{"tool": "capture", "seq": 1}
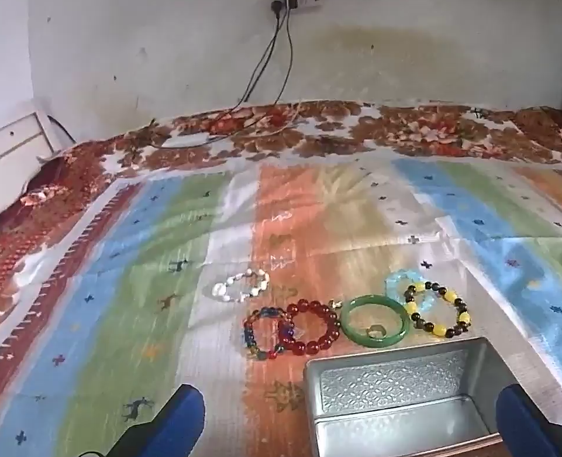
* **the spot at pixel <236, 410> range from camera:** 27.2 centimetres
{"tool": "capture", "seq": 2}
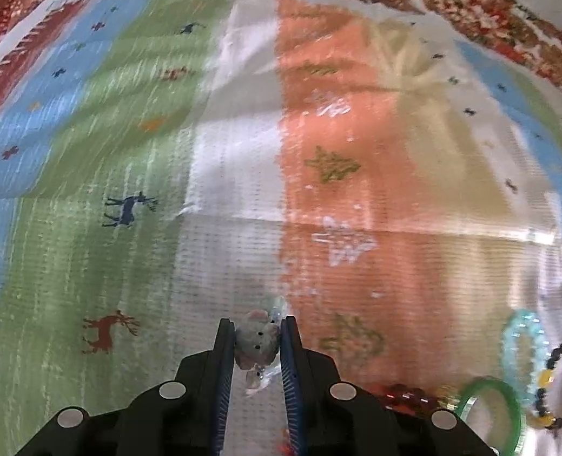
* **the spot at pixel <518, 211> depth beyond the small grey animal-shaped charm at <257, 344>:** 15.0 centimetres
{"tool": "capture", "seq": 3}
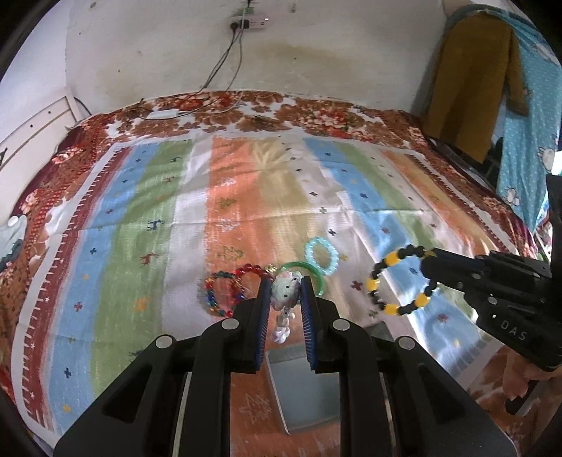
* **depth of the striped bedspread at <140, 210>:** 37.1 centimetres
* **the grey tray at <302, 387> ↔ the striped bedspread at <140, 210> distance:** 42.2 centimetres
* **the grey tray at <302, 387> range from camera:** 20.6 centimetres
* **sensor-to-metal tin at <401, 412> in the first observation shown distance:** 25.0 centimetres
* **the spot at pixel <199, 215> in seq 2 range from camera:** 20.7 centimetres
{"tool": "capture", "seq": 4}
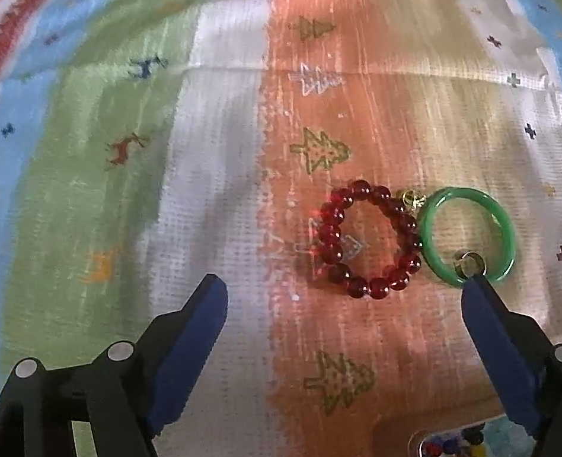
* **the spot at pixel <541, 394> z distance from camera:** 6.0 centimetres
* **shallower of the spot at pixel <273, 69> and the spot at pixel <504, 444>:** The spot at pixel <504, 444>
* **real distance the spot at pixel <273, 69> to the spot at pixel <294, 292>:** 17.6 centimetres
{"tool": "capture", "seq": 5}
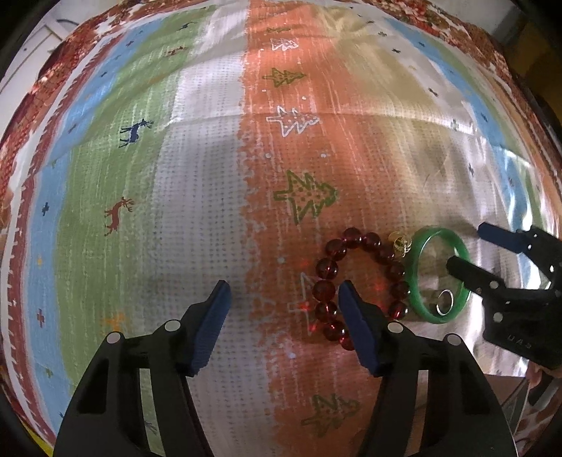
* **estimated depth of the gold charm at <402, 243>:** 12.8 centimetres
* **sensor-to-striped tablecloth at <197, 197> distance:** 13.6 centimetres
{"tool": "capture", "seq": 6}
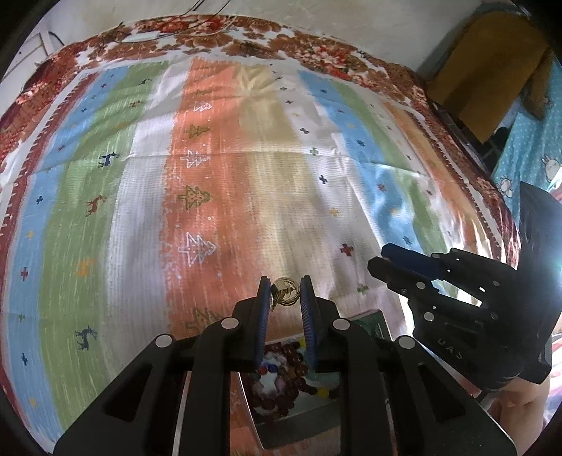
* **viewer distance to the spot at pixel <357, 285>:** 26.1 centimetres
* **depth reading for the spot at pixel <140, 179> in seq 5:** 13.3 centimetres
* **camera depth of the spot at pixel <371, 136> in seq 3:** 90.0 centimetres
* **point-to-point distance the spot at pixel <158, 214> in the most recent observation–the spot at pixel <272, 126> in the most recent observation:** 24.5 centimetres
